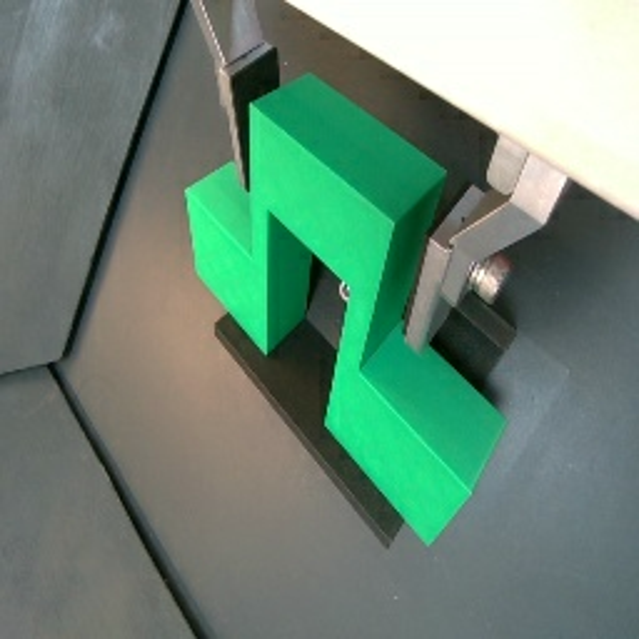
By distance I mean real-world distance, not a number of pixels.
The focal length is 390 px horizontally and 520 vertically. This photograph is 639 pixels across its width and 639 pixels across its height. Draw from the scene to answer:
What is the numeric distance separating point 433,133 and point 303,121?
0.307 ft

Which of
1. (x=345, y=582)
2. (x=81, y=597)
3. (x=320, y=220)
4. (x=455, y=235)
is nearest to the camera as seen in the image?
(x=455, y=235)

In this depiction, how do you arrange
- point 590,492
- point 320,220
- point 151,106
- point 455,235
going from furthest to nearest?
point 151,106
point 590,492
point 320,220
point 455,235

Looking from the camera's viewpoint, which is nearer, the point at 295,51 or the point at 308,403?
the point at 308,403

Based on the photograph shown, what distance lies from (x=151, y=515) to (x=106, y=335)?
113 mm

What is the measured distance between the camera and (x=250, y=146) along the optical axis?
141mm

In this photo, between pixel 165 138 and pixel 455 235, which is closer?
pixel 455 235

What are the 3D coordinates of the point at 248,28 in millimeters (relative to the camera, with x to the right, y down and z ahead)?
(-22, -76, 136)

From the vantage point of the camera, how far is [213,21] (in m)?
0.127

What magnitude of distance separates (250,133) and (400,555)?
6.64 inches

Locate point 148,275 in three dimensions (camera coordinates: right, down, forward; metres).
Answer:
(-0.123, -0.024, 0.291)

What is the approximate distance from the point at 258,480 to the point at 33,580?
0.563 ft

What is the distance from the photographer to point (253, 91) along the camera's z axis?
142 millimetres

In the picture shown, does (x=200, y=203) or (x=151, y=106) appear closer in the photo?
(x=200, y=203)

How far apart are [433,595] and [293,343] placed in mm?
119

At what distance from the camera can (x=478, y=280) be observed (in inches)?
3.98

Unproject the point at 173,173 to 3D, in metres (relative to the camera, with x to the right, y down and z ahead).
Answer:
(-0.100, -0.079, 0.279)

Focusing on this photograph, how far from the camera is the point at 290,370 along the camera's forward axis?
20.1 centimetres

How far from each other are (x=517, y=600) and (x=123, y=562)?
0.251m

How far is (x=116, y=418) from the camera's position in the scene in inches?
12.10

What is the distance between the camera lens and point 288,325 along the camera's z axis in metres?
0.208

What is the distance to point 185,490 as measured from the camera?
27.1cm

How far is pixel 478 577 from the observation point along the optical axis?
0.183 metres
